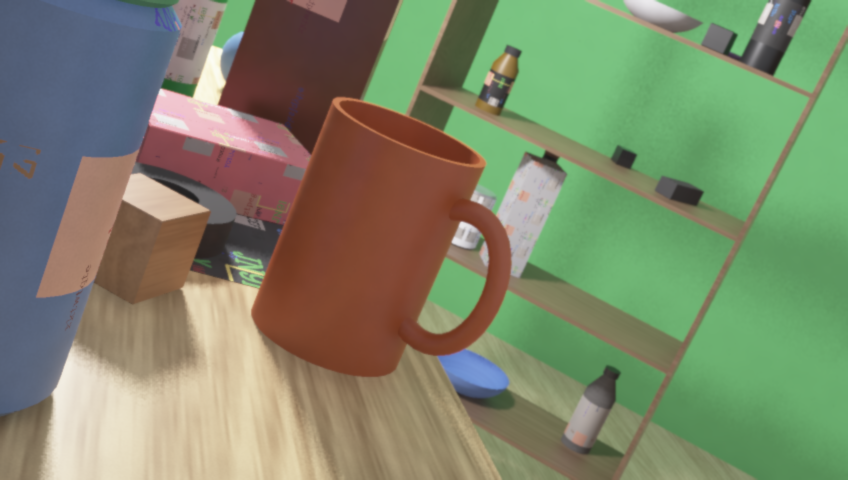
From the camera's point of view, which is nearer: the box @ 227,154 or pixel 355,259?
pixel 355,259

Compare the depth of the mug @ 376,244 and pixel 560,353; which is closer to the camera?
mug @ 376,244

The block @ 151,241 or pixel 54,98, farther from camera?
block @ 151,241

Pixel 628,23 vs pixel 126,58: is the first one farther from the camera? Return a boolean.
true

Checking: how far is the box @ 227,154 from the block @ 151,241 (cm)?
15.9

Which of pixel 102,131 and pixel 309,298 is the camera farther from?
pixel 309,298

